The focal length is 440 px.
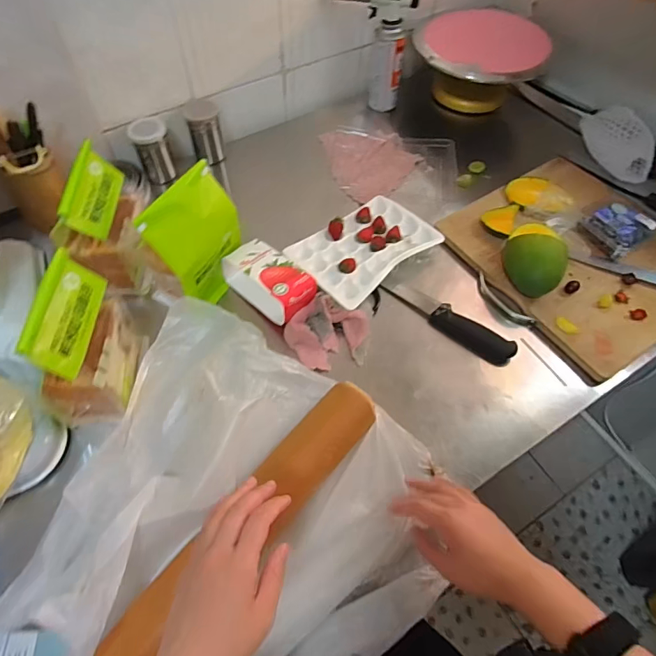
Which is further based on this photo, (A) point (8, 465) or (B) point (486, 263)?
(B) point (486, 263)

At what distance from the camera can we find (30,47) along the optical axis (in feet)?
1.954

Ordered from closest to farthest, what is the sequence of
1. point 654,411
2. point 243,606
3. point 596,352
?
point 243,606
point 596,352
point 654,411

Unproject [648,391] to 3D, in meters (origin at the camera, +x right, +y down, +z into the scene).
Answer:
(0.845, 0.158, 1.223)

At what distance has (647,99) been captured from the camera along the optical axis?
3.309ft

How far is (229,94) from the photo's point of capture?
0.832 meters

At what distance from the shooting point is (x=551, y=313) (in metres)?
0.689

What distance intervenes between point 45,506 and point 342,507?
0.393m

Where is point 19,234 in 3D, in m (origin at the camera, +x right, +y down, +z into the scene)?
(-0.576, -0.176, 0.768)

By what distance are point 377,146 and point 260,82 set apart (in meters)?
0.274

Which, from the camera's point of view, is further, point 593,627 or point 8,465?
point 8,465

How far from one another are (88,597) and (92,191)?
482mm

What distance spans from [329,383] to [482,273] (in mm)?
323

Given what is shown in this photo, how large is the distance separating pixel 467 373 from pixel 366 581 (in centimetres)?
29.8

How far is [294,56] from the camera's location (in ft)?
2.768

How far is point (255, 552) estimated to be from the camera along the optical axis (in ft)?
1.194

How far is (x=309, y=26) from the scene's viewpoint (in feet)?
2.670

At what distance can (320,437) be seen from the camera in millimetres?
540

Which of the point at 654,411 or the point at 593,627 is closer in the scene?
the point at 593,627

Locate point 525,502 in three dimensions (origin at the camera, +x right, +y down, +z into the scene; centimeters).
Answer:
(55.3, 48.5, 131.9)

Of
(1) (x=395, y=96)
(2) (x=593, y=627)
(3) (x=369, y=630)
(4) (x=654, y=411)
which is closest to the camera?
(2) (x=593, y=627)

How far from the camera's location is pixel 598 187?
809mm

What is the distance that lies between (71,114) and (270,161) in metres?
0.383
